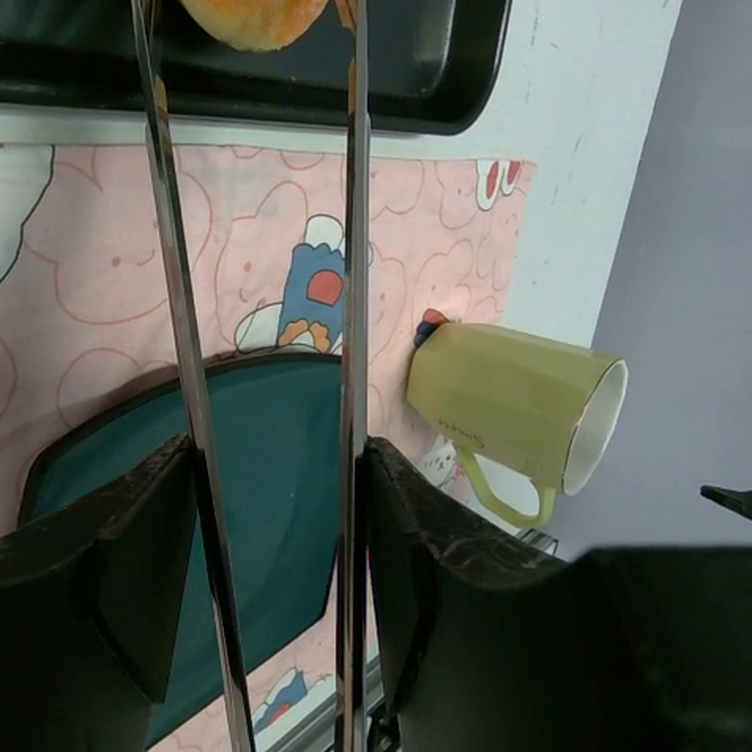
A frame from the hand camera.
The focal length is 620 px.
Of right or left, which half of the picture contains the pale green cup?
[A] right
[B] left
A
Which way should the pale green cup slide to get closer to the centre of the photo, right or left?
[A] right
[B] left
B
